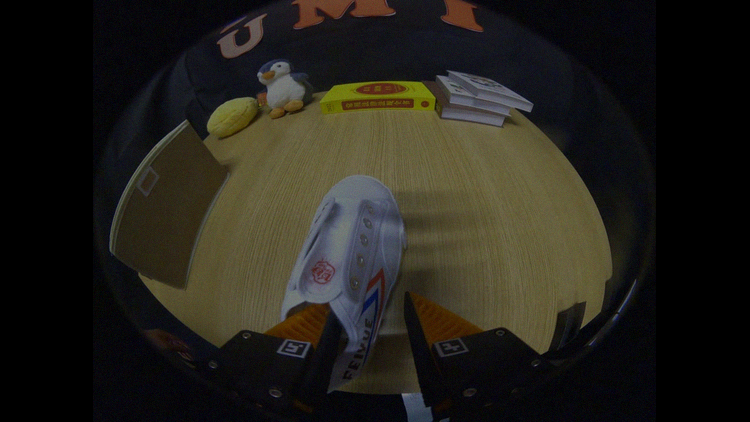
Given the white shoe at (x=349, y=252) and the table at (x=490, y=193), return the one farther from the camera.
table
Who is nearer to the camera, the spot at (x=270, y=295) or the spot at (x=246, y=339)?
spot at (x=246, y=339)
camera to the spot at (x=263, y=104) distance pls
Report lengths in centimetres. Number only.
41.9
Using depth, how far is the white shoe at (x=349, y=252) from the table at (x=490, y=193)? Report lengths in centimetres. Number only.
21.6
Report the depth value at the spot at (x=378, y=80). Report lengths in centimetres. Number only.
54.2
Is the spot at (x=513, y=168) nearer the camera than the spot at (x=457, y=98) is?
Yes
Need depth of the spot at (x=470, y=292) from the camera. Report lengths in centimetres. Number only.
16.4
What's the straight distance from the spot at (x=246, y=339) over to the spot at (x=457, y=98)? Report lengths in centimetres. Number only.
48.9
